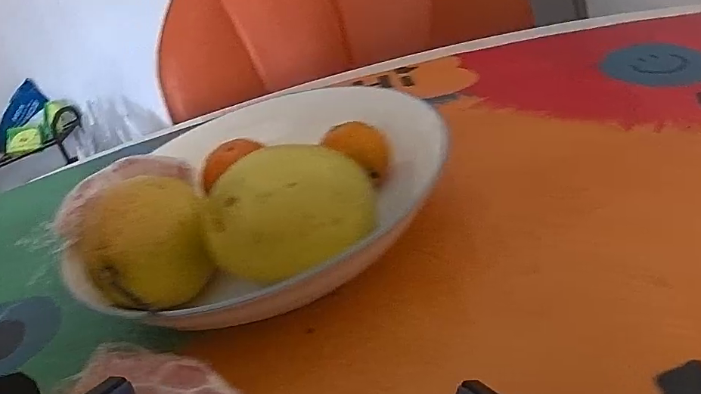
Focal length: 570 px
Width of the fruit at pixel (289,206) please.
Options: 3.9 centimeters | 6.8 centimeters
6.8 centimeters
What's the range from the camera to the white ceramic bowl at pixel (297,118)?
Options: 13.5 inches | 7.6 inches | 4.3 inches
13.5 inches
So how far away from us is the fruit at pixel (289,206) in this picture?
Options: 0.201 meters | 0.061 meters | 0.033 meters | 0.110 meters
0.201 meters
